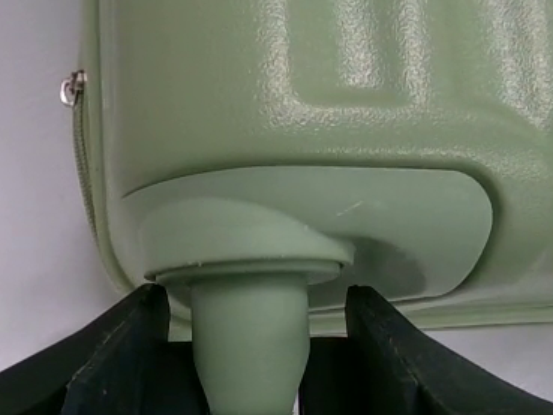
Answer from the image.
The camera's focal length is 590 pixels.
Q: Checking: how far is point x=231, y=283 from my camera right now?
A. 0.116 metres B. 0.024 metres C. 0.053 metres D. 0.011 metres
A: A
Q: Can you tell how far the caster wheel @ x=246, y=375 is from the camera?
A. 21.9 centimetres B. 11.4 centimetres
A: B
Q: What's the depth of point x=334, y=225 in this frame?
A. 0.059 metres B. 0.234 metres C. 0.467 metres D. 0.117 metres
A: D
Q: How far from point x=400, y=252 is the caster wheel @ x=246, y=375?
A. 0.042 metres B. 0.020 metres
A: A
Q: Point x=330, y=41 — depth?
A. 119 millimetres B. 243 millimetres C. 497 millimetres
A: A
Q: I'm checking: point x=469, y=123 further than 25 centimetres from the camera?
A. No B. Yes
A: A
